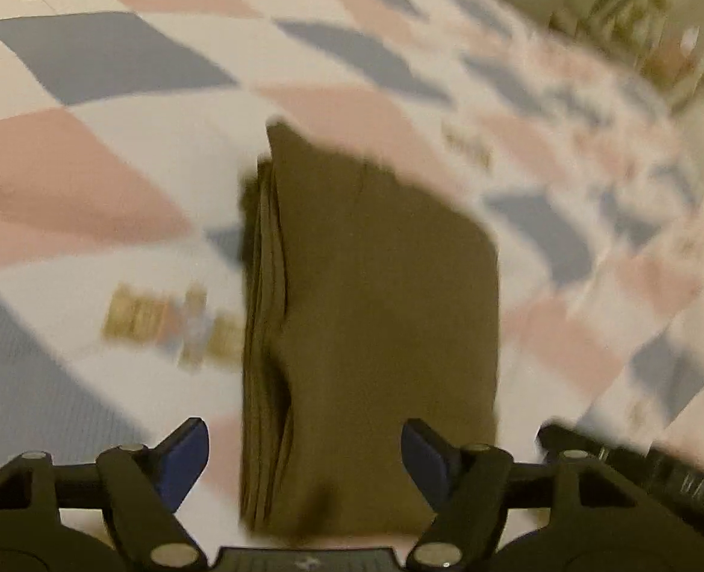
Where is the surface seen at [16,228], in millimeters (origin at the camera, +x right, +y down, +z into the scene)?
(-179, -35, 189)

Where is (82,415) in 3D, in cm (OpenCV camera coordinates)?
(-12.4, 5.9, 17.3)

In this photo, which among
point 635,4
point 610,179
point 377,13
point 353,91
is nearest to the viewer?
point 353,91

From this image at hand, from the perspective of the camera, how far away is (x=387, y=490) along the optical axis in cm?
21.3

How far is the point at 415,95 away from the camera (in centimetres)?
44.2

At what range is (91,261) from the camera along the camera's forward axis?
8.11 inches

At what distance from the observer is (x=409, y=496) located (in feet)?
0.71

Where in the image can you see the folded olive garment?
[376, 307]

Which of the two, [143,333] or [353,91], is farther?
[353,91]

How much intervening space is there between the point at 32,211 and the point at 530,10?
1.92m

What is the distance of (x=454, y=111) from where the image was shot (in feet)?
1.54

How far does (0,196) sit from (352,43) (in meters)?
0.38

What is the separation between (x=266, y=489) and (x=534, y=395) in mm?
236

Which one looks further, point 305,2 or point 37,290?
point 305,2

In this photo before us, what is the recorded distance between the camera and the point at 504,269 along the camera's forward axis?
0.39 metres

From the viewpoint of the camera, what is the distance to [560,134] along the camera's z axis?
2.088 feet

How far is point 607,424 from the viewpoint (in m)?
0.38

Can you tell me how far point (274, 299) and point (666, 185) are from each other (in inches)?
31.15
